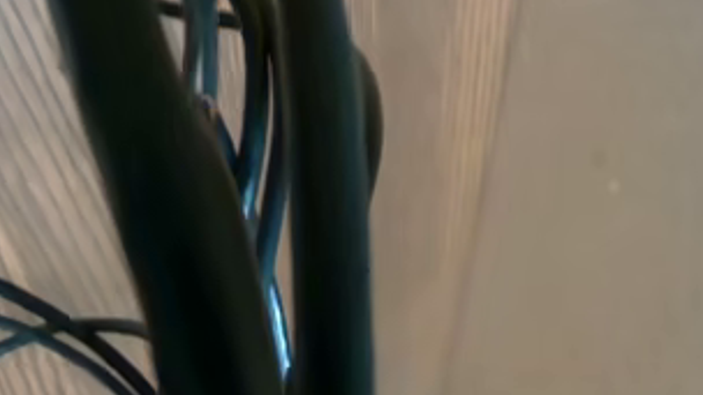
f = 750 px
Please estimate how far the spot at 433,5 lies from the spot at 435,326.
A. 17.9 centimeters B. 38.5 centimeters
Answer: B
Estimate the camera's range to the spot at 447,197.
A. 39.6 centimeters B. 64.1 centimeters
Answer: B
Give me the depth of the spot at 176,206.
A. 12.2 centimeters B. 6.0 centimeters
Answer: B
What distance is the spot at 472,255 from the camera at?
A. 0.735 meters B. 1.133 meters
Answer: A
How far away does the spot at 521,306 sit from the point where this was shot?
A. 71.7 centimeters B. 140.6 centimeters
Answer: A
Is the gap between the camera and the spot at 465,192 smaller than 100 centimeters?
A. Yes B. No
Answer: A
